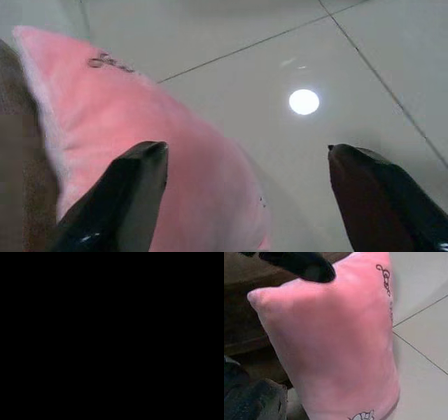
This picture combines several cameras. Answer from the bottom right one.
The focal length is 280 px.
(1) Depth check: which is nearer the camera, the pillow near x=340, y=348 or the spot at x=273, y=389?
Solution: I'd say the spot at x=273, y=389.
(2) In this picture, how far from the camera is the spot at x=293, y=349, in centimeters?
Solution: I'd estimate 42.9cm.
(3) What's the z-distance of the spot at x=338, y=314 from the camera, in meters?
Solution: It's 0.433m away.
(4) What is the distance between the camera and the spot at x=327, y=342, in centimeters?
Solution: Maybe 43.8cm.
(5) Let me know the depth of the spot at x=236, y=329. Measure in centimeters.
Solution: Roughly 48.4cm from the viewpoint.
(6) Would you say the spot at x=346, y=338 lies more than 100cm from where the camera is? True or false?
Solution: False.
